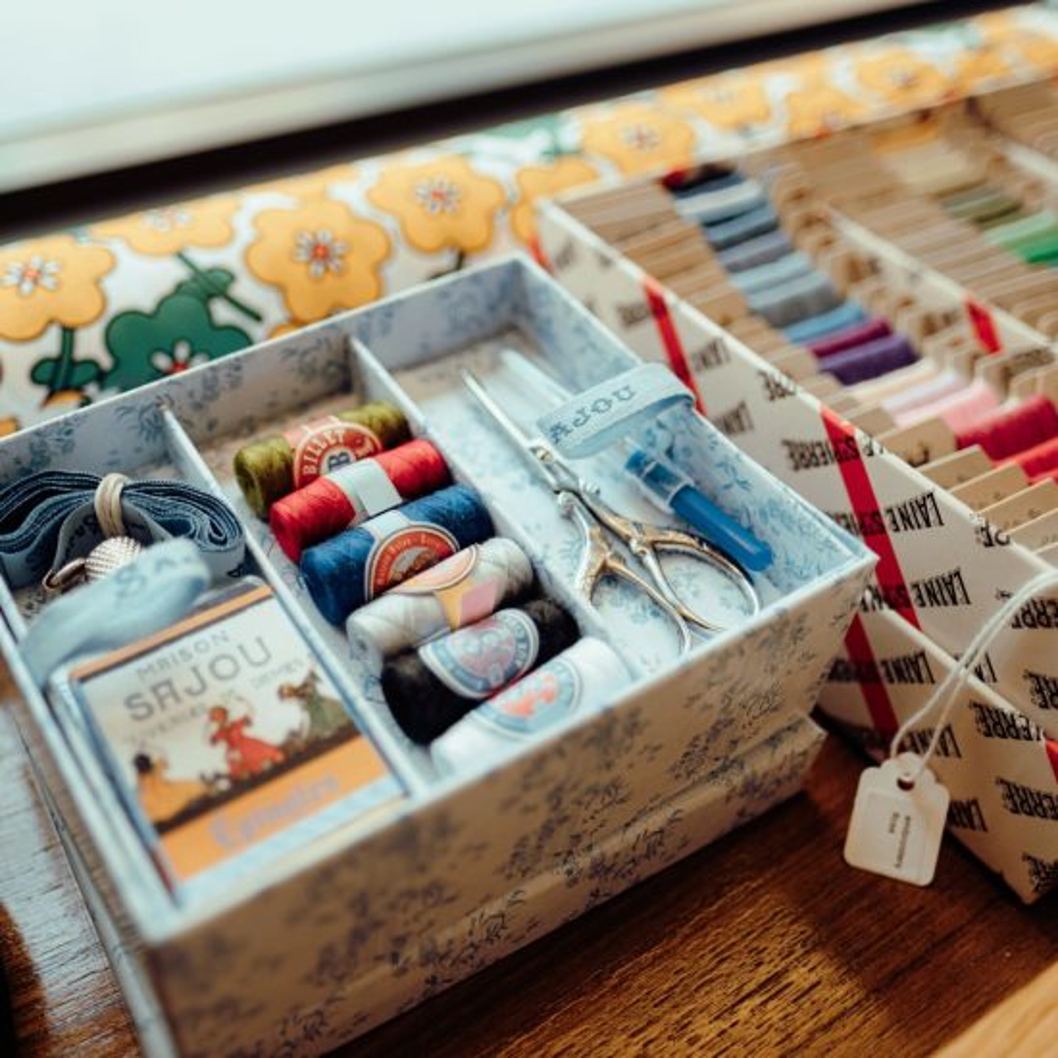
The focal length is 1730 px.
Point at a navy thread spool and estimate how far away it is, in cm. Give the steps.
Location: (472, 666)
Edges: (391, 710), (570, 614)
Span in the image = √((570 − 391)² + (710 − 614)²) = 203 px
Physical span ≈ 4.7 cm
Depth = focal length × physical span ÷ span in the image = 1730 × 4.7 ÷ 203 = 40.1 cm
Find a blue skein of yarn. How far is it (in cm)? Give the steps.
Location: (393, 549)
Edges: (308, 591), (483, 504)
Span in the image = √((483 − 308)² + (591 − 504)²) = 195 px
Physical span ≈ 4.8 cm
Depth = focal length × physical span ÷ span in the image = 1730 × 4.8 ÷ 195 = 42.6 cm
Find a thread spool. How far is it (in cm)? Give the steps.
Location: (533, 706)
Edges: (435, 762), (618, 656)
Span in the image = √((618 − 435)² + (762 − 656)²) = 211 px
Physical span ≈ 4.8 cm
Depth = focal length × physical span ÷ span in the image = 1730 × 4.8 ÷ 211 = 39.4 cm
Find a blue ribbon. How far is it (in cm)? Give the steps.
Location: (118, 608)
Edges: (24, 658), (204, 562)
Span in the image = √((204 − 24)² + (658 − 562)²) = 204 px
Physical span ≈ 4.4 cm
Depth = focal length × physical span ÷ span in the image = 1730 × 4.4 ÷ 204 = 37.3 cm
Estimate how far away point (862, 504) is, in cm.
45.4
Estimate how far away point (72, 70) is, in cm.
51.6
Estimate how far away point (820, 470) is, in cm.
46.3
